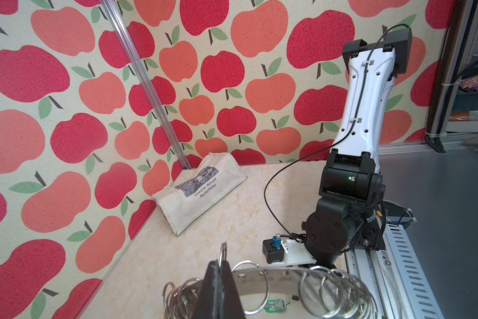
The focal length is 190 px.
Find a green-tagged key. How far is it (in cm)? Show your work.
Location: (277, 306)
Edges: (265, 305), (287, 305)
Apparent size = 287 − 265 = 22 px
True size ≈ 4.6 cm
Depth = focal length × true size ÷ apparent size = 190 × 4.6 ÷ 22 = 39.7 cm
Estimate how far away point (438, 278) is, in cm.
37.0
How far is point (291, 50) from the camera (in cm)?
62.9
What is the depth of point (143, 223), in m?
0.832
